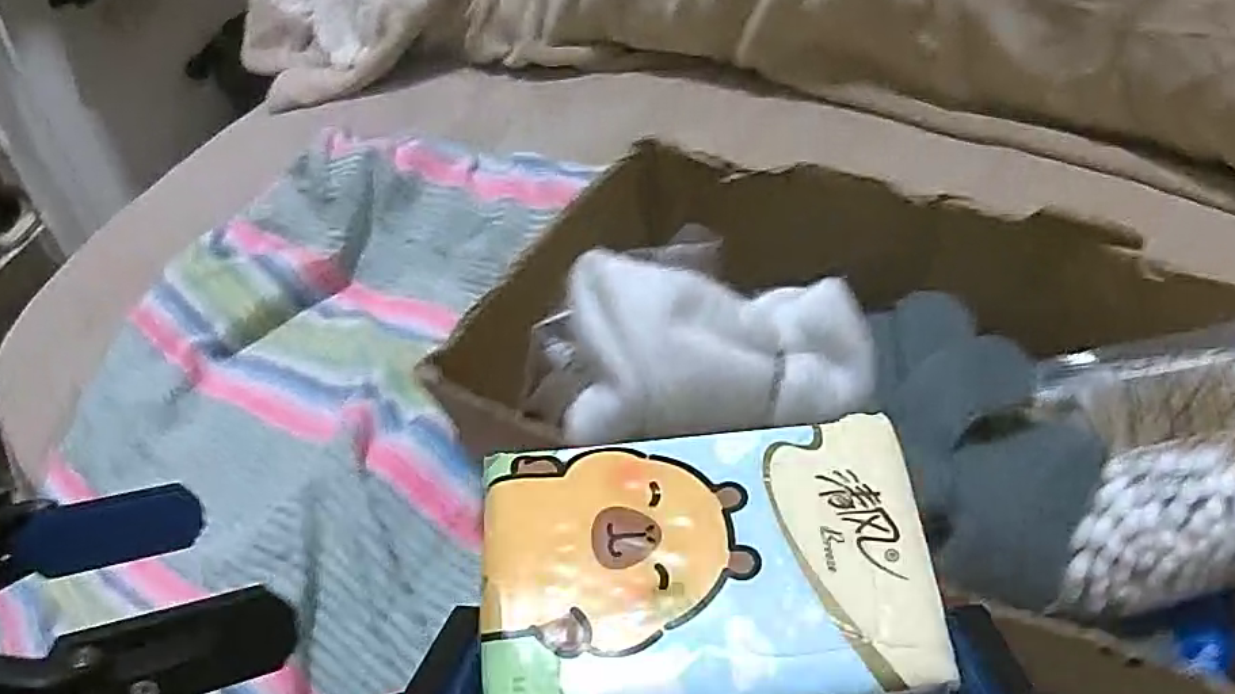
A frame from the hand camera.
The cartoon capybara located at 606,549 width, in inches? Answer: 1.5 in
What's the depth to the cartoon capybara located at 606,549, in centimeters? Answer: 11.3 cm
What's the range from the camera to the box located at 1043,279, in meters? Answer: 0.241 m
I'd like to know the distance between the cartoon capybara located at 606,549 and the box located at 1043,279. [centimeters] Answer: 18.2 cm
